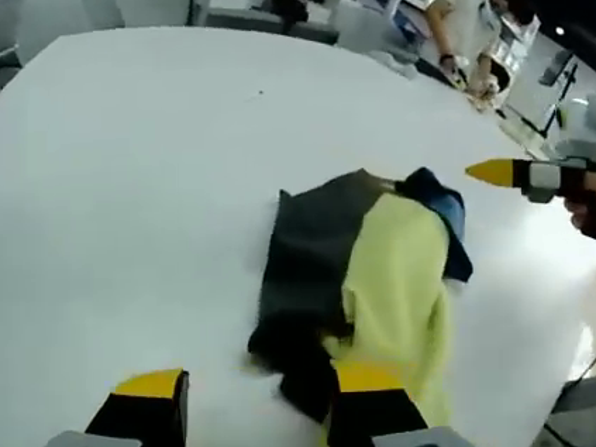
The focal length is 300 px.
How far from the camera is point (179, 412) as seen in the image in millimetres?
74

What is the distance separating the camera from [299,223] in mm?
253

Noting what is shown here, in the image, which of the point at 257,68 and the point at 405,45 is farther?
the point at 405,45

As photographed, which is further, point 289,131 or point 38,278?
point 289,131

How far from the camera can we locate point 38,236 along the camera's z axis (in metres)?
0.174

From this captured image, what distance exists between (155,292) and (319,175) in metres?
0.216

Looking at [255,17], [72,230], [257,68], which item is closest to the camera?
[72,230]

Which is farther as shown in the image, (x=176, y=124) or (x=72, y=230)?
(x=176, y=124)

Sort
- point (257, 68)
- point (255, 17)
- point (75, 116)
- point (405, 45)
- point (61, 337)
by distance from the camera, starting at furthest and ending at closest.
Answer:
point (405, 45)
point (255, 17)
point (257, 68)
point (75, 116)
point (61, 337)

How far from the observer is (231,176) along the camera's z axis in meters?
0.288

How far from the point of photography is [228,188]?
0.900 feet

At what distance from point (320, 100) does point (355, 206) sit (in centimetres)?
29.4

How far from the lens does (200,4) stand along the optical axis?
149.6cm

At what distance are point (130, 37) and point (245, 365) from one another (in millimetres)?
847

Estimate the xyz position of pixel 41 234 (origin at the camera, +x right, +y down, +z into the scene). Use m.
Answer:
(-0.205, 0.007, 0.176)

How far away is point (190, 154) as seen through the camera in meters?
0.296

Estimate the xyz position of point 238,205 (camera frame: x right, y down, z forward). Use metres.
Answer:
(-0.053, -0.017, 0.263)

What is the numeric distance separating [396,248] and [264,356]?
0.124 metres

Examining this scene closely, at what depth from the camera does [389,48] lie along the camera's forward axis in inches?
93.68

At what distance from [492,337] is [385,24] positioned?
262.7cm

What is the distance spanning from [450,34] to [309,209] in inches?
61.14

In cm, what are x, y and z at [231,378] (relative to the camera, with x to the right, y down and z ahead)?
(-3.8, 9.3, 15.9)

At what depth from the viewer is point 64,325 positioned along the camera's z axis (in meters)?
0.141
